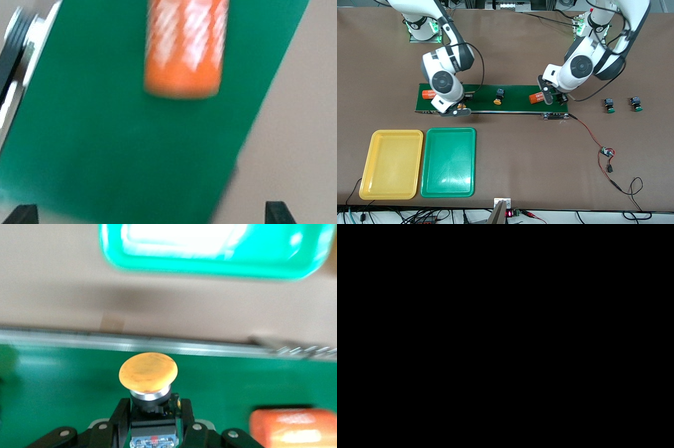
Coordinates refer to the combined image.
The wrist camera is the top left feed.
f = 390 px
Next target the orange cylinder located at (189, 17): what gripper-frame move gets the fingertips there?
17 mm to the right / 86 mm up / 71 mm forward

